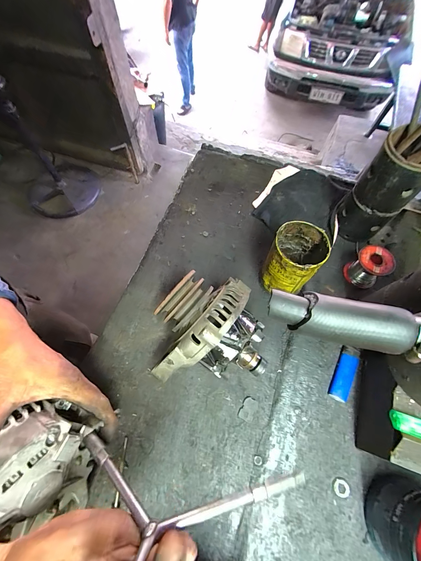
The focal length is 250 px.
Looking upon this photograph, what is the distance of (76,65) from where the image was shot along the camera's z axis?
3.700ft

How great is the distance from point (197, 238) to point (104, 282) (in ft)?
3.37

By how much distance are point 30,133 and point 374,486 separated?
7.204 ft

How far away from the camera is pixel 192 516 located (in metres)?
0.20

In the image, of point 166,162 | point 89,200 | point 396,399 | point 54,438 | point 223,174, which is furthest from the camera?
point 166,162

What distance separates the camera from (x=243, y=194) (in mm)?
523

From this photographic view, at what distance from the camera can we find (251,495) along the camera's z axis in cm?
20.7

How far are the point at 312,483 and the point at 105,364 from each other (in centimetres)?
32.6

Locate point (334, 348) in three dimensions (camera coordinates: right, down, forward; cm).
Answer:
(19.2, 10.5, 38.3)

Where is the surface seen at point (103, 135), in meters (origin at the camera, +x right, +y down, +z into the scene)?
(-0.618, -0.837, 1.434)

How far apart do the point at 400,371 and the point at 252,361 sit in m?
0.16

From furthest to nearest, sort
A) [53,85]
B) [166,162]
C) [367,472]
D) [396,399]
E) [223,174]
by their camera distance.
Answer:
[166,162], [53,85], [223,174], [367,472], [396,399]

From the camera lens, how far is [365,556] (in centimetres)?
29.1

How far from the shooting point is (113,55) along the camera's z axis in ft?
3.63

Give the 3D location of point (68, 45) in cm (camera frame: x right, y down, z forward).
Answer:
(-60.6, -100.3, 106.0)

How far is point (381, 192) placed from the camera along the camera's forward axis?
0.36 m

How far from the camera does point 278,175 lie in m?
0.53

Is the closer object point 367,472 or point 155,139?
point 367,472

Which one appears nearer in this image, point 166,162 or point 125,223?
point 125,223

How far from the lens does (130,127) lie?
4.402 ft

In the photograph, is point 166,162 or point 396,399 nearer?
point 396,399

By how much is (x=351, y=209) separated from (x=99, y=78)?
130.3cm

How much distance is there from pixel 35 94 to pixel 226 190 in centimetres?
144.9
